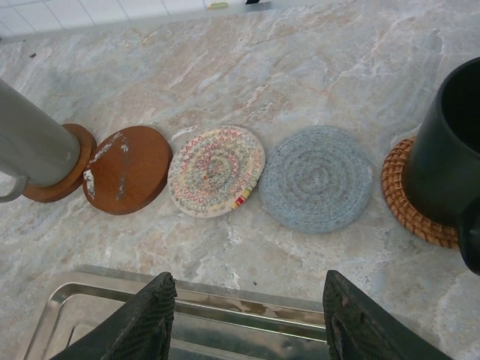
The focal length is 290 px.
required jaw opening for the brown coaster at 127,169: 106 millimetres
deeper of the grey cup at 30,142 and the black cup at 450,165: the grey cup
